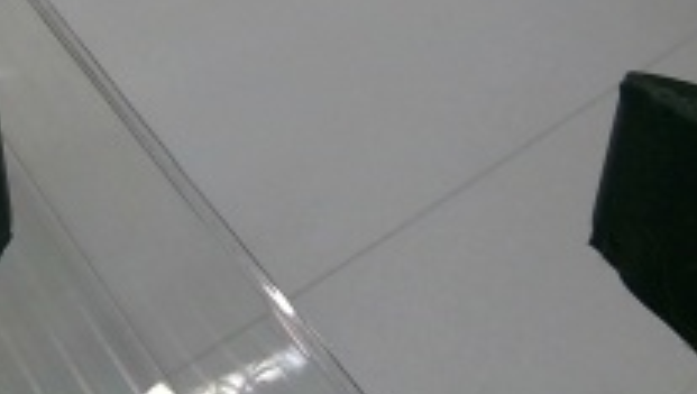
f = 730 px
direct distance the point at (x=65, y=8)–the point at (x=341, y=260) (m) = 0.14
estimated 3D distance, the point at (x=405, y=190) to the point at (x=368, y=244) (m) = 0.03
the point at (x=405, y=190) range from camera (m) = 0.25
the point at (x=627, y=375) depth (m) = 0.24
depth to the point at (x=341, y=260) (m) = 0.23
